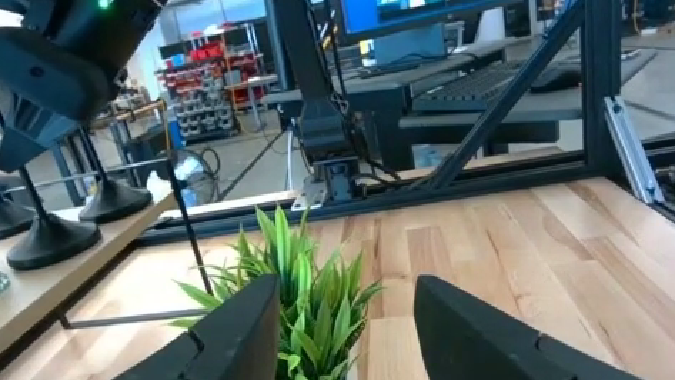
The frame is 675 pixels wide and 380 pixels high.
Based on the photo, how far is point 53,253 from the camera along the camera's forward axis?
0.335 m

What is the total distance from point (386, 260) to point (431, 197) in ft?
0.592

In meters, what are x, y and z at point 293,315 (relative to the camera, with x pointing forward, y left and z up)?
(0.245, 0.024, -0.067)

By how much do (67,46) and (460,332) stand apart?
1.001 ft

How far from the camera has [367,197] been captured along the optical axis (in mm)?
720

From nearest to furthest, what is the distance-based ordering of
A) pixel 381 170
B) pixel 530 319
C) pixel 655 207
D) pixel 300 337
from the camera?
pixel 300 337 → pixel 530 319 → pixel 655 207 → pixel 381 170

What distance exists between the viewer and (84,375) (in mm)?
439

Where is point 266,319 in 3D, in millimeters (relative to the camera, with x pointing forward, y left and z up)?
(84, 13, -24)

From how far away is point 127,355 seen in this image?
0.459 m

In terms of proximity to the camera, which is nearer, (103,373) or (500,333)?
(500,333)

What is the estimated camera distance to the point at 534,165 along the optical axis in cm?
71.4

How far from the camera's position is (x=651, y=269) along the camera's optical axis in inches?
17.32

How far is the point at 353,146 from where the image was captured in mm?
698

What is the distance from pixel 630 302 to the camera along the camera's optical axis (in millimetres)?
401

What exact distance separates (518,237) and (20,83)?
501 millimetres

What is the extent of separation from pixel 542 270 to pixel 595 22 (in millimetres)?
353

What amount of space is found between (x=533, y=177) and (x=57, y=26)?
611 mm

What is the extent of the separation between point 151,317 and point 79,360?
0.286 feet

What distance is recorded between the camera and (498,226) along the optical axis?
0.583 meters

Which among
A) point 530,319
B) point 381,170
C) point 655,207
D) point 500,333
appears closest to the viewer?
point 500,333

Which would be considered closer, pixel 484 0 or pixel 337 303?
pixel 337 303

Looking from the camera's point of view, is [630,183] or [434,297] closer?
[434,297]

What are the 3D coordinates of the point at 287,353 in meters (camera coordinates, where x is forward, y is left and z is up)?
(0.240, 0.027, -0.087)
